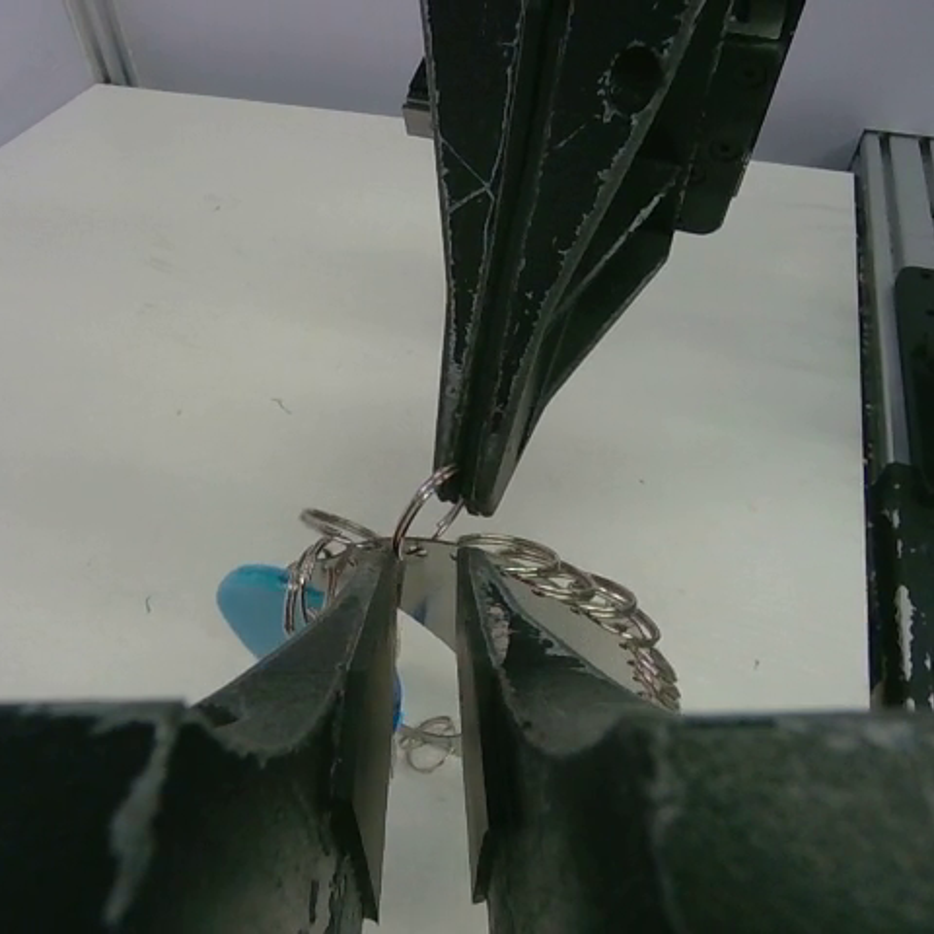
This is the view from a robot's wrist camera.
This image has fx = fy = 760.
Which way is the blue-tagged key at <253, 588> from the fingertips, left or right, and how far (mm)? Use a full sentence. In the left-right direction, the blue-tagged key at <253, 588> is displaced from the claw by 43 mm left.
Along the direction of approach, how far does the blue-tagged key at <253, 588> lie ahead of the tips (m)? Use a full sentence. The approach depth from the fingertips to the blue-tagged key at <253, 588> is about 0.016 m.
